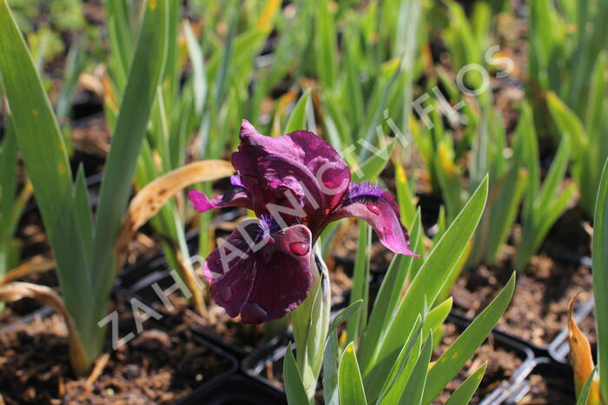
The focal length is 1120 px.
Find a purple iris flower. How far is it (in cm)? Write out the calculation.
Pixel: (287, 221)
Endpoints: (216, 301), (340, 158)
Span in the image = √((340 − 216)² + (301 − 158)²) = 189 px
Physical span ≈ 5.7 cm
Distance from the camera = focal length × physical span / span in the image = 1120 × 5.7 / 189 = 33.8 cm
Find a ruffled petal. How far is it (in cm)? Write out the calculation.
Pixel: (291, 173)
Endpoints: (234, 152), (343, 195)
Span in the image = √((343 − 234)² + (195 − 152)²) = 117 px
Physical span ≈ 3.5 cm
Distance from the camera = focal length × physical span / span in the image = 1120 × 3.5 / 117 = 33.5 cm
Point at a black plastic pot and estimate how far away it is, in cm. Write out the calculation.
Pixel: (267, 364)
Endpoints: (257, 381), (284, 336)
Span in the image = √((284 − 257)² + (381 − 336)²) = 52 px
Physical span ≈ 2.2 cm
Distance from the camera = focal length × physical span / span in the image = 1120 × 2.2 / 52 = 47.4 cm
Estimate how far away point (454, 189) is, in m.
0.54
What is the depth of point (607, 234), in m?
0.37
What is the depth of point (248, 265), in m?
0.33
